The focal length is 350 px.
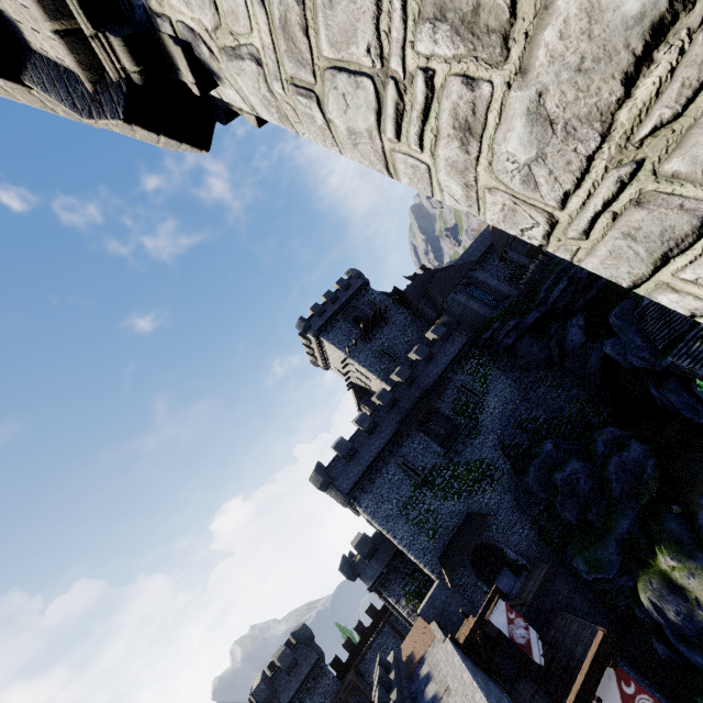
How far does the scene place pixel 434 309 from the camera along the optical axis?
41250 millimetres

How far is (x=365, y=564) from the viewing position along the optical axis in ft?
105

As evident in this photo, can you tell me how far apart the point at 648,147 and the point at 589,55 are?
1.23 ft

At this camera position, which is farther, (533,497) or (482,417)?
(482,417)

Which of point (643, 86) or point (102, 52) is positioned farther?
point (102, 52)

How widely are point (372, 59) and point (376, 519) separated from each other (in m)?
31.4

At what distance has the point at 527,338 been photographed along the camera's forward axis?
34125mm

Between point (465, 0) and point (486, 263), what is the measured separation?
59.8 metres

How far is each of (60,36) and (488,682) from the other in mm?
21221

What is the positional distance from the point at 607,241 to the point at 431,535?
102ft

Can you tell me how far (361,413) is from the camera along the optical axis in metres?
32.2

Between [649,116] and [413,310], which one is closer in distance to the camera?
[649,116]

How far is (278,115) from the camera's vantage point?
2.59 metres

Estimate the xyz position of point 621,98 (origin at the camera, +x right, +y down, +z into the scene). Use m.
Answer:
(0.91, -0.85, 1.18)

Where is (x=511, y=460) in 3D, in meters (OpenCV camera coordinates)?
(13.73, 9.39, 30.19)

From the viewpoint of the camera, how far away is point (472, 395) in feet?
108

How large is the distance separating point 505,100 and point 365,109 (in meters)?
0.78

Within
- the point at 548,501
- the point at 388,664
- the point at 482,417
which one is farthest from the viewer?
the point at 482,417

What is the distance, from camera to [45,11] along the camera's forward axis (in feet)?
8.80

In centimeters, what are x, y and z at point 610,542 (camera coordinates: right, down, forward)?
(1674, 1233, 2275)

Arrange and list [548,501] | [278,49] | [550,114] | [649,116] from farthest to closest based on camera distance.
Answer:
[548,501] → [278,49] → [550,114] → [649,116]

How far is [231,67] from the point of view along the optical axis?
2.37 metres

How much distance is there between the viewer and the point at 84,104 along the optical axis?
3273mm
